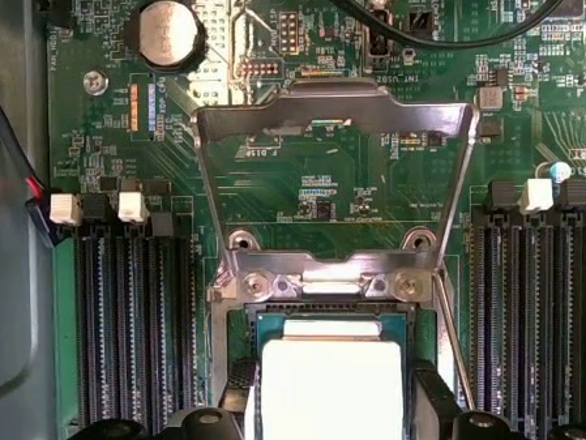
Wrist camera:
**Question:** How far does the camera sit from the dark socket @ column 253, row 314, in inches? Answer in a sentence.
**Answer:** I'd say 6.3 inches.

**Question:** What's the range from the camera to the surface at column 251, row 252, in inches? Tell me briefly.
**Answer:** Depth: 6.2 inches.

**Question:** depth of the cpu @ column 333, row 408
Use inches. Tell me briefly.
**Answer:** 6.1 inches.

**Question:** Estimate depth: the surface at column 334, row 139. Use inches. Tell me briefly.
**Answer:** Around 6.3 inches.

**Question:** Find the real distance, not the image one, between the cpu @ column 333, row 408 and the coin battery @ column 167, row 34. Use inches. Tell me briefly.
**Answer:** ~4.9 inches

